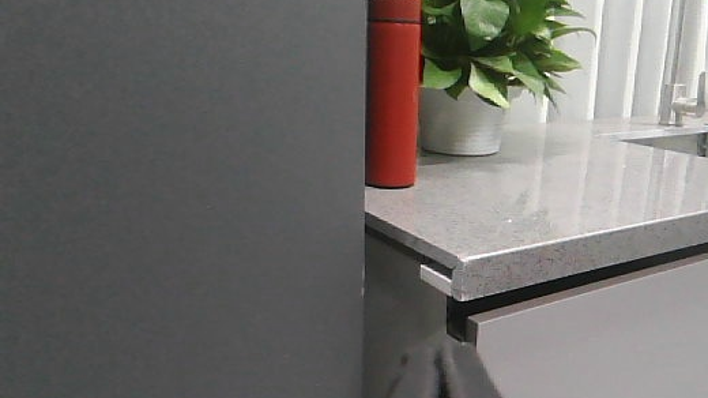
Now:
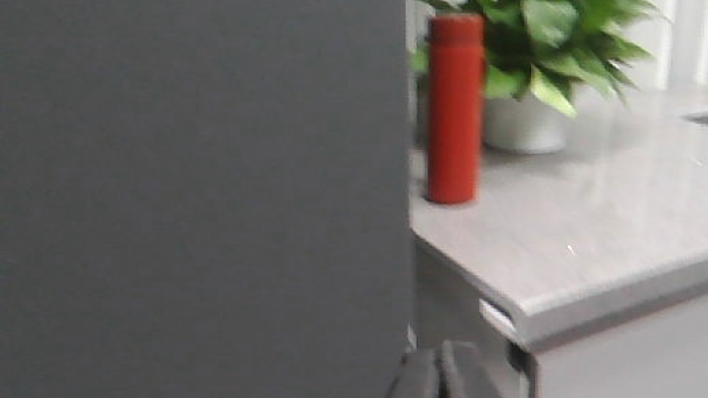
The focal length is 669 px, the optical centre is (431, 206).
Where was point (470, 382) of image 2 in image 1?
on the gripper
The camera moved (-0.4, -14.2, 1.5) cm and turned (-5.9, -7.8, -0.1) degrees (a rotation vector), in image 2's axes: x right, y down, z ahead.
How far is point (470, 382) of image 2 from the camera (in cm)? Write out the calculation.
Match in image 1: it moves with the camera, so can't triangulate
Estimated depth ≈ 9.8 cm
